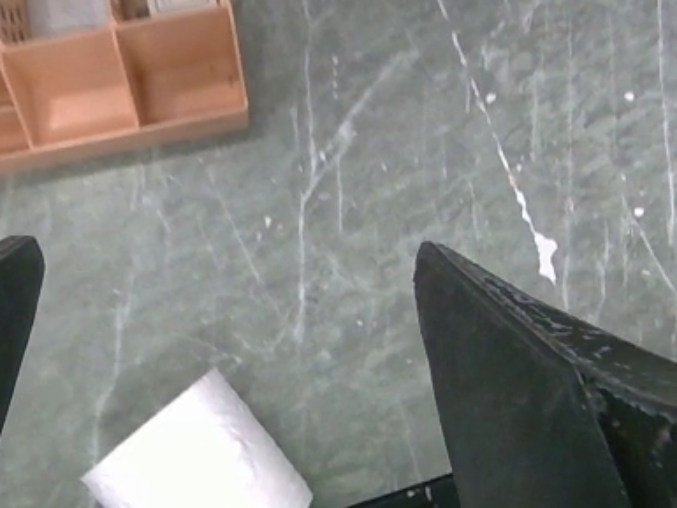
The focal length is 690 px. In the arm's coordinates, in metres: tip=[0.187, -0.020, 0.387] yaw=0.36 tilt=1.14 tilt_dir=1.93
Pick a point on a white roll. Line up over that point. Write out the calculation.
White roll: pixel (203, 491)
Spot straight below the gripper: (264, 331)
Error right in the picture ≈ -0.035 m
Error up in the picture ≈ -0.094 m
Picture right, in the arm's axes = (cos(yaw), sin(yaw)) = (cos(0.36), sin(0.36)) = (0.936, 0.352)
Picture up, in the arm's axes = (-sin(yaw), cos(yaw)) = (-0.352, 0.936)
Move = error right × picture right + error up × picture up = -0.035 × (0.936, 0.352) + (-0.094) × (-0.352, 0.936) = (0.000, -0.100) m
New position = tip + move = (0.187, -0.020) + (0.000, -0.100) = (0.187, -0.120) m
Distance to move = √(0.000² + (-0.100)²) = 0.100 m
Lined up to begin with (within 0.02 m)? 0.100 ≥ 0.02, so no
